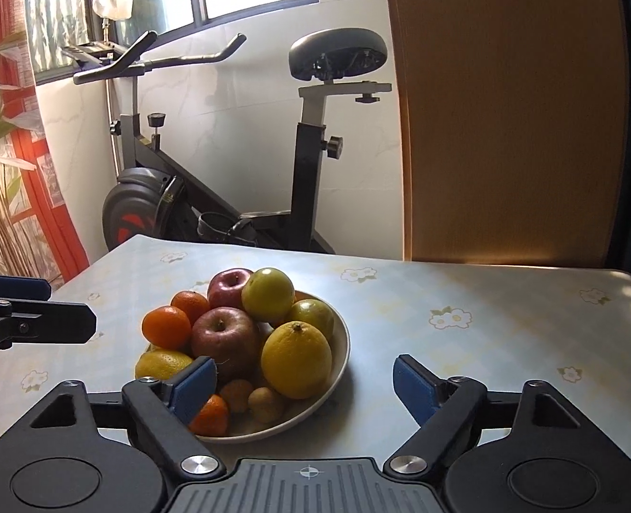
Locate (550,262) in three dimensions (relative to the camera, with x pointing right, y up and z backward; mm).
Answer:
(335, -4, -426)

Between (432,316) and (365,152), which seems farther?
(365,152)

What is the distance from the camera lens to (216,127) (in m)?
1.15

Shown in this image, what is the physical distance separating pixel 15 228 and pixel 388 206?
1078 mm

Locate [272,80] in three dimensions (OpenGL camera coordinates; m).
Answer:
(-0.131, 0.555, -1.014)

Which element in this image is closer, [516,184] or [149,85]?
[516,184]

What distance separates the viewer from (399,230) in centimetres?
113.2

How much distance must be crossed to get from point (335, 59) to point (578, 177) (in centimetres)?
49.4

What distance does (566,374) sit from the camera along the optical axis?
246 mm

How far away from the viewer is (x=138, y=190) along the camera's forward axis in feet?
3.28

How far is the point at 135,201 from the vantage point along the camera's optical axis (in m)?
1.02

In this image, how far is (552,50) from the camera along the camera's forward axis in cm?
29.5

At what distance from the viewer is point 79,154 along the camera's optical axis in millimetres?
1095

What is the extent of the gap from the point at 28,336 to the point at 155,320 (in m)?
0.15

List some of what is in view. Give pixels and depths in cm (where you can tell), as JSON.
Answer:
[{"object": "lemon", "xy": [296, 358], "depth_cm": 24.8}, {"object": "tabletop", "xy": [488, 350], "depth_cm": 29.5}, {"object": "mandarins", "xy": [166, 326], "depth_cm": 26.8}, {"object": "exercise bike", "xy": [196, 192], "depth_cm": 95.2}, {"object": "bowl", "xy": [339, 350]}]

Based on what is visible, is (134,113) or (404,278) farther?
(134,113)

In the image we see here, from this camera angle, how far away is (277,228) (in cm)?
92.4

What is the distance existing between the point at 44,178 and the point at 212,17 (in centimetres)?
86.3
